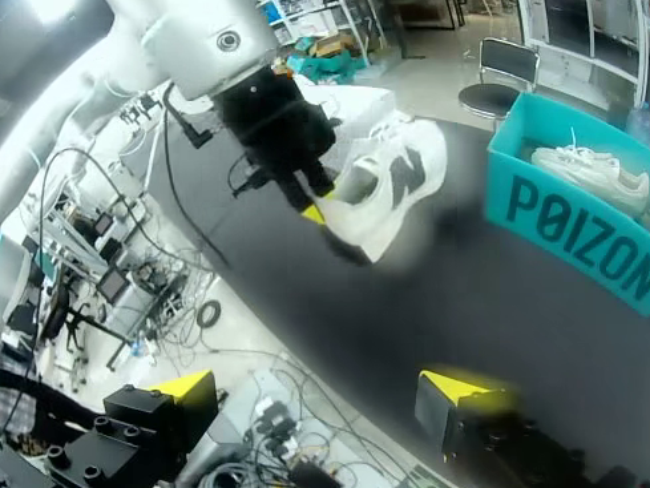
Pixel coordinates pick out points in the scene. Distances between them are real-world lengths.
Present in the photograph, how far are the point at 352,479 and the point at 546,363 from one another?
85.9 cm

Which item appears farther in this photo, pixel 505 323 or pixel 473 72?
pixel 473 72

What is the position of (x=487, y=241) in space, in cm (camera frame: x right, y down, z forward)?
(28.9, -1.2, 44.2)

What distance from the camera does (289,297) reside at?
0.527 meters

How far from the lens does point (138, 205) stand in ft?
10.339

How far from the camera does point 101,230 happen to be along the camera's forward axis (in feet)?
8.419

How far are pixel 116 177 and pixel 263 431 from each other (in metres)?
4.077

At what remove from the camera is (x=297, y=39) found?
3.318 m

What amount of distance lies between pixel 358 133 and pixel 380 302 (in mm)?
450

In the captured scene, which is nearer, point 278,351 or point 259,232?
point 259,232

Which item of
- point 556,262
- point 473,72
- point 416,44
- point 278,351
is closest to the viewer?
point 556,262

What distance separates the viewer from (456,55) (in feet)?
9.076

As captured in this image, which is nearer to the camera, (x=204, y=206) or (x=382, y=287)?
(x=382, y=287)

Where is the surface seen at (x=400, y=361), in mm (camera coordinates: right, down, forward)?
(114, 172, 381)

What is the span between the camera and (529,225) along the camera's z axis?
15.05 inches

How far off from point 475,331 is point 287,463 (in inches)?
36.89

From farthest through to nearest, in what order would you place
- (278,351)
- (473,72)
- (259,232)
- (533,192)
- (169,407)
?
(473,72) → (278,351) → (259,232) → (533,192) → (169,407)

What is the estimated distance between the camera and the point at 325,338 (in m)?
0.448

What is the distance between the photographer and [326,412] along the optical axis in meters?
0.954

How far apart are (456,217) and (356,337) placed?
0.292m

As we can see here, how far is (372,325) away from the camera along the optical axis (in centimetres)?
43.2

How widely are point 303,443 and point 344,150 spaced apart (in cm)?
103.4

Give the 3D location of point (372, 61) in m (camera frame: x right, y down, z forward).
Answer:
(0.618, -2.383, 3.057)
